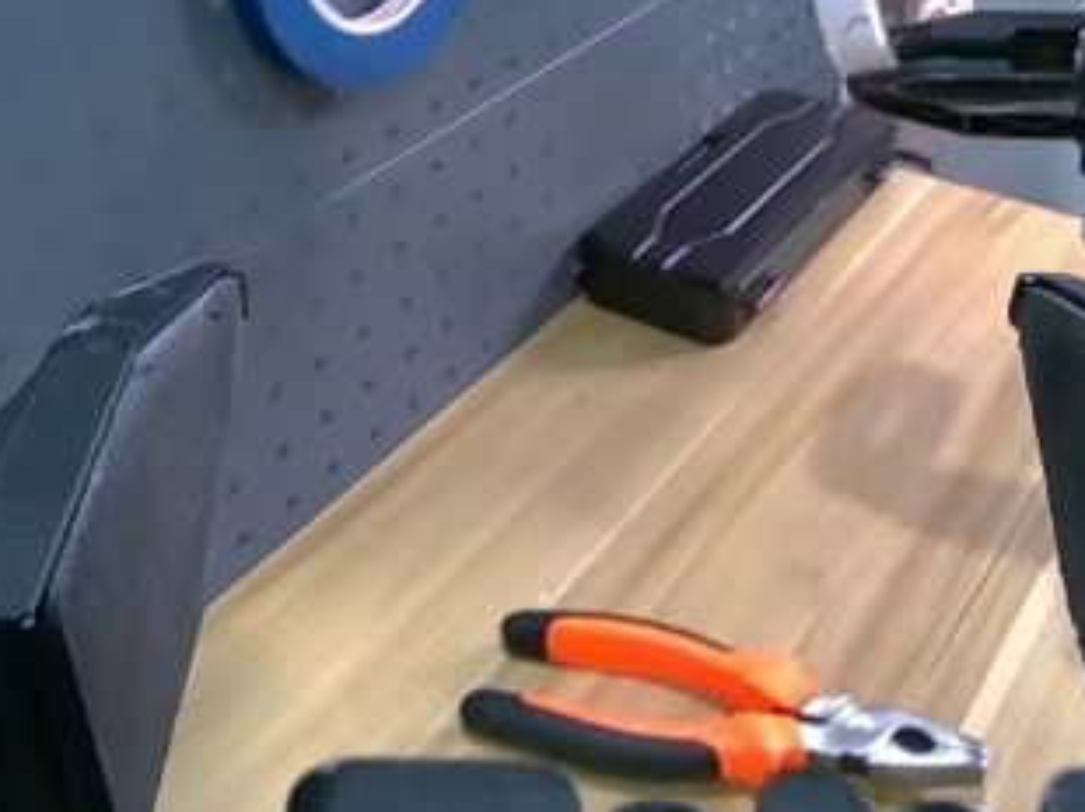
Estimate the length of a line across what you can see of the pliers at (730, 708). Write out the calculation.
Actual size ≈ 4.1 cm
Edge pixels: (714, 777), (744, 651)
Size in the image = √((744 − 714)² + (777 − 651)²) = 130 px
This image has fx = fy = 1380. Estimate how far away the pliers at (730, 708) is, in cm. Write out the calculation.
Distance from the camera = focal length × actual size / size in the image = 1380 × 4.1 / 130 = 43.5 cm
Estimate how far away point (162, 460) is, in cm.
10.3
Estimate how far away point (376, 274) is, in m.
0.514
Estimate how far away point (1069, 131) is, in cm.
41.8
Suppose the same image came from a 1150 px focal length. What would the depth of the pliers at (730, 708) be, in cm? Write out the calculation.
Distance from the camera = focal length × actual size / size in the image = 1150 × 4.1 / 130 = 36.3 cm
